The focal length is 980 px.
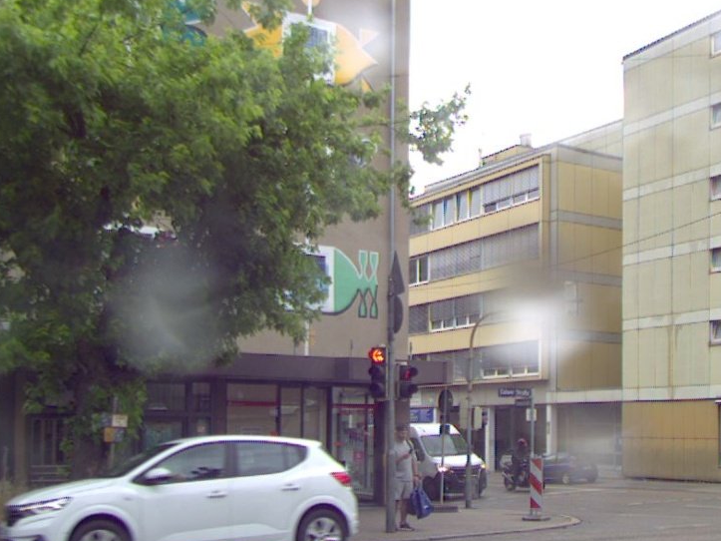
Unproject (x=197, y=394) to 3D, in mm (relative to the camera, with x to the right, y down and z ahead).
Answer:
(-3857, 2843, 23174)

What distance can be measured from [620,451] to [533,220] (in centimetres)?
1300

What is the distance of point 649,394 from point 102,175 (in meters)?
36.8

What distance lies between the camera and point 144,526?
34.0 feet

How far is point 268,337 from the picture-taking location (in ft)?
79.1

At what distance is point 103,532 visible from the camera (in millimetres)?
10224

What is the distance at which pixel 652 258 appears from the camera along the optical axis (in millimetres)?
45187

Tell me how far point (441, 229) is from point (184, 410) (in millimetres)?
38735

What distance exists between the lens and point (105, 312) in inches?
561

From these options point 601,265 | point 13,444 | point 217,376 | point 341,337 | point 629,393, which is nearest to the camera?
point 13,444

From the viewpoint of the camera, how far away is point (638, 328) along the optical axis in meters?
45.5

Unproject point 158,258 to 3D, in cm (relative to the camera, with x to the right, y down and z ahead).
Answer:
(-305, -16, 1495)

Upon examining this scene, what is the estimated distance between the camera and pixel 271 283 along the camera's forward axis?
1550cm

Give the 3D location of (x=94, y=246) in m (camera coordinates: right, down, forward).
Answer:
(-3.63, -0.30, 13.58)

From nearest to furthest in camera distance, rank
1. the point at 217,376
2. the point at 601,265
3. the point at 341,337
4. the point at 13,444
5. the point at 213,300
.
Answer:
the point at 213,300 → the point at 13,444 → the point at 217,376 → the point at 341,337 → the point at 601,265

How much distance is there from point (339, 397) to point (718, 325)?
74.7 ft

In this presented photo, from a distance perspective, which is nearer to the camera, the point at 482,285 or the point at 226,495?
the point at 226,495

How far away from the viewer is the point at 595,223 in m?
53.2

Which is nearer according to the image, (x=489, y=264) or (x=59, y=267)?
(x=59, y=267)

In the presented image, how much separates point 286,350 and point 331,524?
1126 cm

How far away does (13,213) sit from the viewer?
13790mm

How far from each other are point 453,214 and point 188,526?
49419 millimetres
